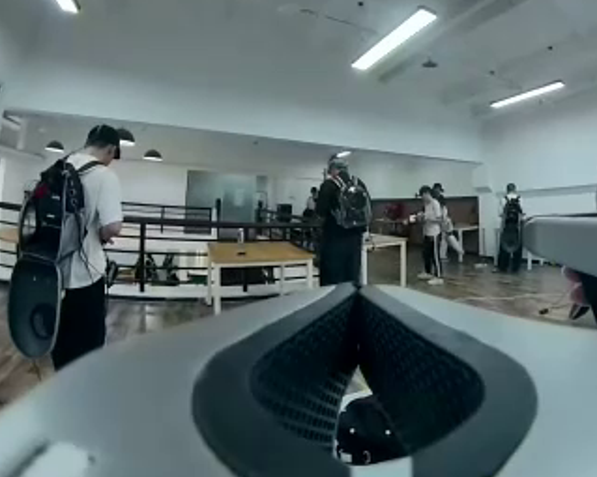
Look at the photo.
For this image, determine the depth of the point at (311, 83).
The point at (311, 83) sits 365 cm from the camera.
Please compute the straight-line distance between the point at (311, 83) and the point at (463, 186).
A string stretched from the point at (311, 83) to the point at (463, 186) would measure 399 cm.
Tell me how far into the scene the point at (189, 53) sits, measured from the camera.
The distance from the camera to the point at (189, 53) is 313 cm.
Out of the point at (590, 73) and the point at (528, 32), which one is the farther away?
Comparing the point at (528, 32) and the point at (590, 73), the more distant object is the point at (590, 73).
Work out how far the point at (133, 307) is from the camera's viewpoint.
In camera coordinates, the point at (133, 307) has a depth of 310 cm.
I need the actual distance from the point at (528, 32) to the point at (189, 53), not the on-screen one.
As the crow flies, the point at (528, 32) to the point at (189, 53) is 449 cm.
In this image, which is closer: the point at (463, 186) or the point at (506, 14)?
Comparing how far the point at (463, 186) and the point at (506, 14) are from the camera, the nearer is the point at (506, 14).
